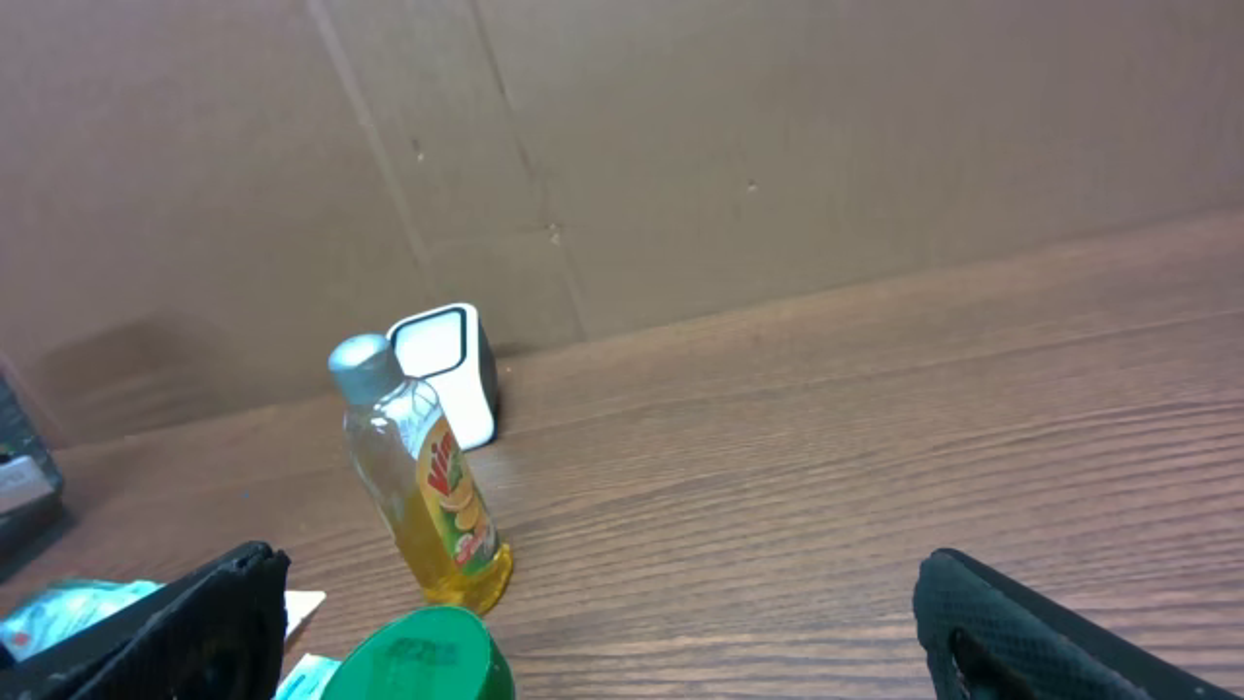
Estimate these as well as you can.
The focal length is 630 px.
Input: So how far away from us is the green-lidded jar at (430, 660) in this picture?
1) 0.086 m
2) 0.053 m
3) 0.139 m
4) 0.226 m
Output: 4) 0.226 m
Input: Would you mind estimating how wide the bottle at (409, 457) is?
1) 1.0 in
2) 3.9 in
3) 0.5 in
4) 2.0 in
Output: 4) 2.0 in
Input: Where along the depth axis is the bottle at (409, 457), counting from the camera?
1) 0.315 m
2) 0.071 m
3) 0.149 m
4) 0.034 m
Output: 1) 0.315 m
